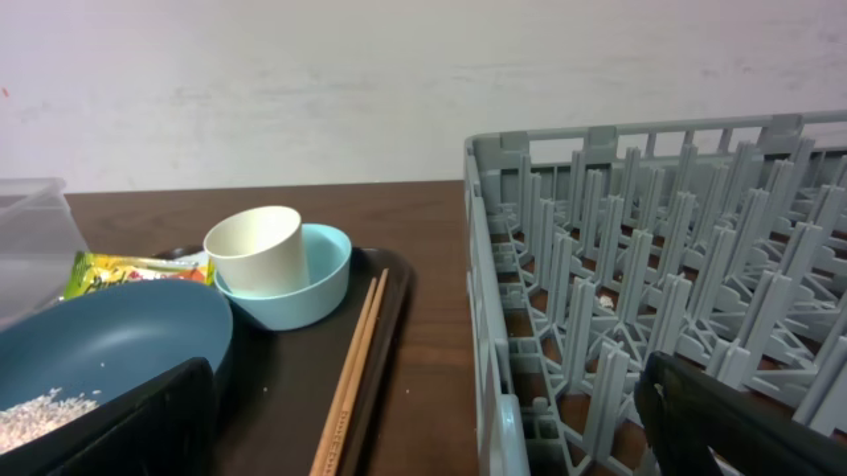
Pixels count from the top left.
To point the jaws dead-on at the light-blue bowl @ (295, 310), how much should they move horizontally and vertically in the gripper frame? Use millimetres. It's 102 mm to the left and 128 mm down in the gripper's frame.
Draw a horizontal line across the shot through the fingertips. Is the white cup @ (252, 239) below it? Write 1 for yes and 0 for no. 0.
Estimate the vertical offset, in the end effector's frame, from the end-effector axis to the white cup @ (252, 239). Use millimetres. The up/down move of the end effector in its own frame that lines it up with the white cup @ (252, 239) is 82 mm down.
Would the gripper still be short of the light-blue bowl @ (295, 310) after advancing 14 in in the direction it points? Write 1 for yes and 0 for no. 0
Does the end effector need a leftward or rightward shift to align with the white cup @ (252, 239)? I'm going with left.
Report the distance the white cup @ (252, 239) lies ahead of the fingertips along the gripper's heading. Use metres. The white cup @ (252, 239) is 0.255 m ahead.
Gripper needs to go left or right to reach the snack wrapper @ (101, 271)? My answer: left.
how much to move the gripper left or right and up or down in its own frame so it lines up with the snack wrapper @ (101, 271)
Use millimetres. To line the gripper up with the snack wrapper @ (101, 271) in its own frame, it should move 286 mm to the left and 115 mm down.
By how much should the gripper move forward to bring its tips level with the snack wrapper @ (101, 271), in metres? Approx. 0.258 m.
